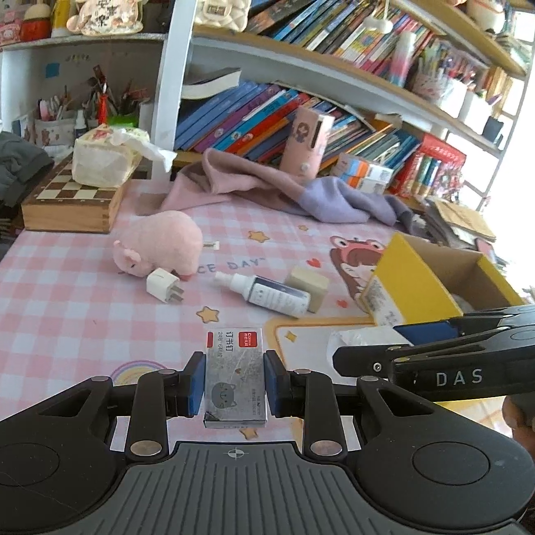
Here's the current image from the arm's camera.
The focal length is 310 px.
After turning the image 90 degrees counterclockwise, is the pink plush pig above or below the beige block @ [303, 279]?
below
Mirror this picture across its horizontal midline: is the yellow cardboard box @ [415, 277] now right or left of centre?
right
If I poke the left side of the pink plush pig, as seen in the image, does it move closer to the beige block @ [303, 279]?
yes
